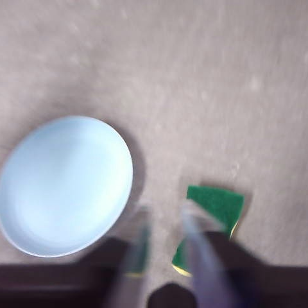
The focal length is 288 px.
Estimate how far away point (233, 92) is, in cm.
43.2
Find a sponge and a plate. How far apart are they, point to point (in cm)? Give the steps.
Sponge: pixel (217, 203), depth ≈ 33.4 cm
Plate: pixel (63, 183), depth ≈ 42.1 cm
Offset in the image plane ≈ 21.0 cm
Depth offset = 42.1 - 33.4 = 8.7 cm
Straight-line distance = √(offset in the image plane² + depth offset²) = √(21.0² + 8.7²) = 22.7 cm
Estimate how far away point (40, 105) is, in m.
0.50
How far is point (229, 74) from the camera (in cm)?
44.8
